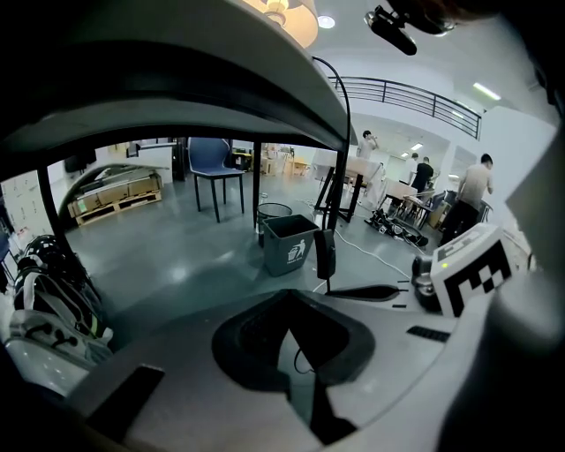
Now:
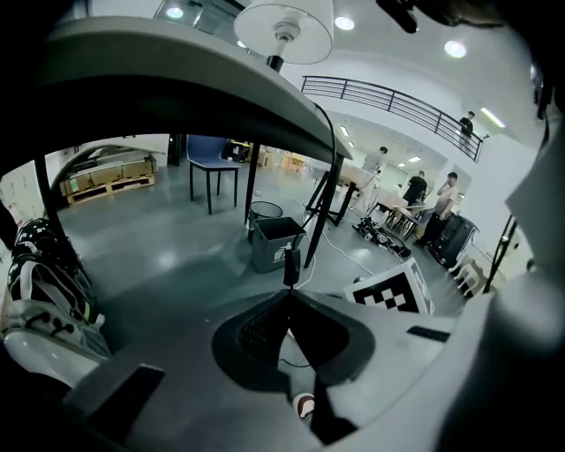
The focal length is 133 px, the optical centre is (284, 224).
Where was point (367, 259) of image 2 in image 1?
[384, 252]
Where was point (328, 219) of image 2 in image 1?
[339, 216]
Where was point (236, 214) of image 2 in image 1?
[244, 221]
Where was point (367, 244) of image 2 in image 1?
[382, 237]
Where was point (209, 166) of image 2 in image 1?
[213, 174]
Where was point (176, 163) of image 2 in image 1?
[181, 179]
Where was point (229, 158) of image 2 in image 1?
[233, 168]
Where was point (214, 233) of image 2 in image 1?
[224, 240]
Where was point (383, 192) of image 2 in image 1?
[391, 183]
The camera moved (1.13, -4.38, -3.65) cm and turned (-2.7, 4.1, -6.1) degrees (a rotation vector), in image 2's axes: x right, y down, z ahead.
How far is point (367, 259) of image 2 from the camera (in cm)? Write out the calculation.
Same point in image 1: (384, 252)
Lens distortion: too large to triangulate
Estimated depth ≈ 119.7 cm
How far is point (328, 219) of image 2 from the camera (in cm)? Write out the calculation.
Same point in image 1: (339, 216)
Lens distortion: small
Without the rotation = (339, 216) rotated by (2.7, -4.1, 6.1) degrees = (329, 215)
Disparity in y = 215 - 219 = -4 px, too small to triangulate
Estimated depth ≈ 176.1 cm
